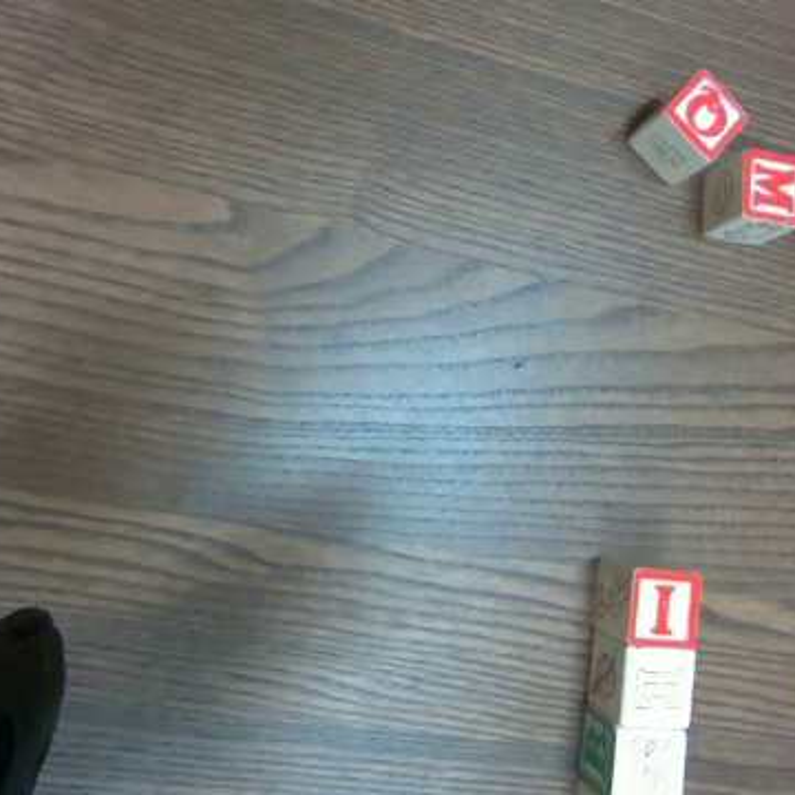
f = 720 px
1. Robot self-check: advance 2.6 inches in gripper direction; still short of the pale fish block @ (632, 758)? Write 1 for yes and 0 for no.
1
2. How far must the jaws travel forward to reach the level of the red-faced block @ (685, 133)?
24.1 centimeters ahead.
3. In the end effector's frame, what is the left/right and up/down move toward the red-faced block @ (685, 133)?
In the gripper's own frame, pointing the fingers straight at the red-faced block @ (685, 133) calls for a shift of 10.6 centimeters to the right and 4.1 centimeters up.
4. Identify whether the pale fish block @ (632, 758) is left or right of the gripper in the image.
That's right.
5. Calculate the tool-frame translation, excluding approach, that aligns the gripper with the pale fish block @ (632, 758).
It's 7.9 centimeters to the right and 17.0 centimeters down.
